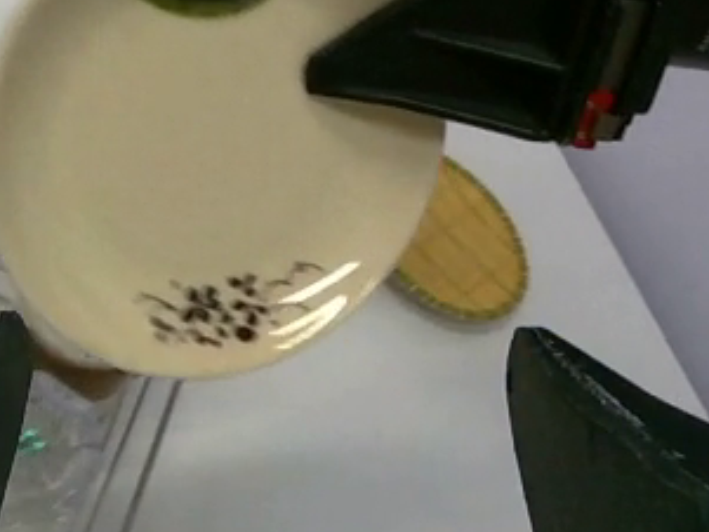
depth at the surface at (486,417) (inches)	28
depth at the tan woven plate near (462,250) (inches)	31
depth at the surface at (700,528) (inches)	3
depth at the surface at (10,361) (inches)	5
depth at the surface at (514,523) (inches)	26
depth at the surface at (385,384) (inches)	26
